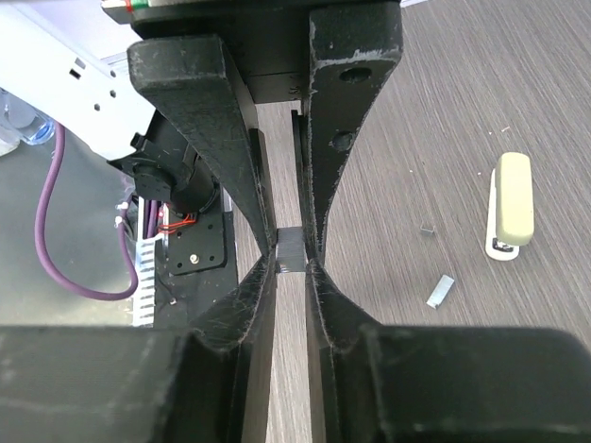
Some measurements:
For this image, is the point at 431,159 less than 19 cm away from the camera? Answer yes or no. no
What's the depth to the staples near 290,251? 15.3 cm
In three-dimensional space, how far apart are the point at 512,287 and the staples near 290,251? 29.3 cm
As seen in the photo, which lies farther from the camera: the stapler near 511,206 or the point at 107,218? the point at 107,218
